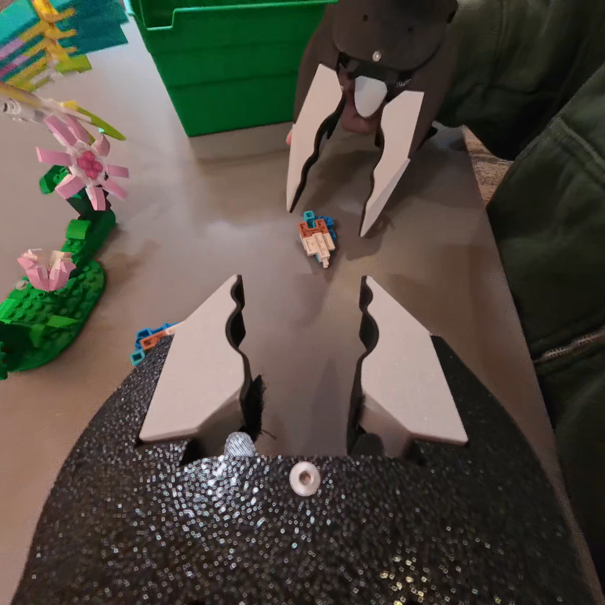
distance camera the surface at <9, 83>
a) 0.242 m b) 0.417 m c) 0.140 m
c
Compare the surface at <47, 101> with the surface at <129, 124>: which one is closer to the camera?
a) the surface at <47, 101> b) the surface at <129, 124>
a
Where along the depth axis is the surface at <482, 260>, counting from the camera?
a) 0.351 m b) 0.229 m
b
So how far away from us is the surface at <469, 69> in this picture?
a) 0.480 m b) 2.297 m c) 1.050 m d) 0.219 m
d
